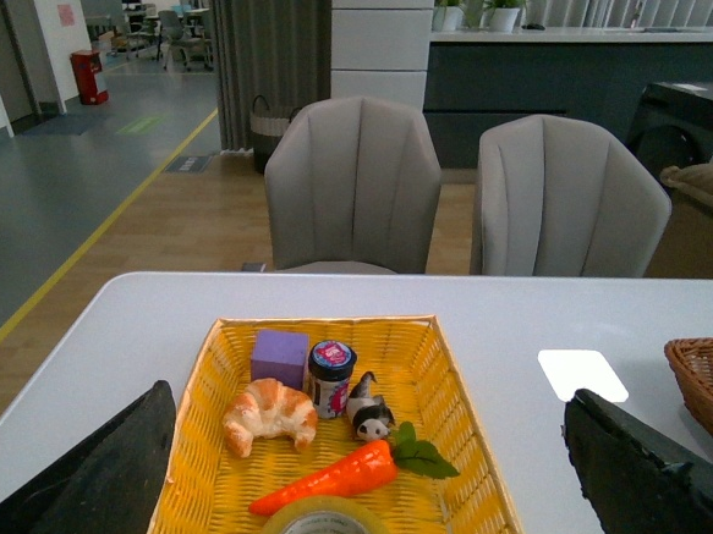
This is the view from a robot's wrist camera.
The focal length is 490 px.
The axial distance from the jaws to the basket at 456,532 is 18.7 cm.
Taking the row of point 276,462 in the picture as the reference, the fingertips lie above it.
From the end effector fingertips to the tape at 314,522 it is 33.4 cm.
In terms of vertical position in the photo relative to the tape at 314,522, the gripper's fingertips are further up.
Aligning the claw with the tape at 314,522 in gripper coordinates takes 1.4 cm left and 28.5 cm down.
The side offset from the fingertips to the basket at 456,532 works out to 11.0 cm right.
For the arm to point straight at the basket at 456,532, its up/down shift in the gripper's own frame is 31.9 cm down.
